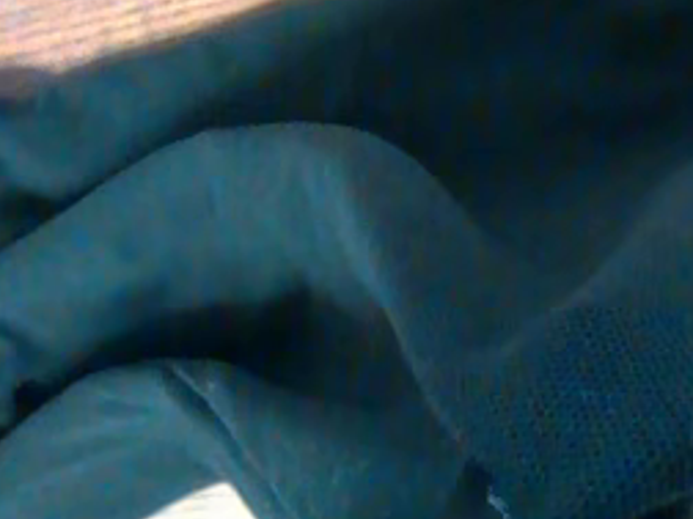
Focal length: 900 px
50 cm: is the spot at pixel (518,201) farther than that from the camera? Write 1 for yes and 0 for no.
0
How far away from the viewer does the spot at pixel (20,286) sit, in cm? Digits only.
38.7
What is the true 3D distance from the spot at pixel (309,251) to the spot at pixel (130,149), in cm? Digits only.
8.7
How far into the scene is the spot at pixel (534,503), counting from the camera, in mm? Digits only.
77
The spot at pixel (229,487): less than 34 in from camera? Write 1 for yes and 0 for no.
1
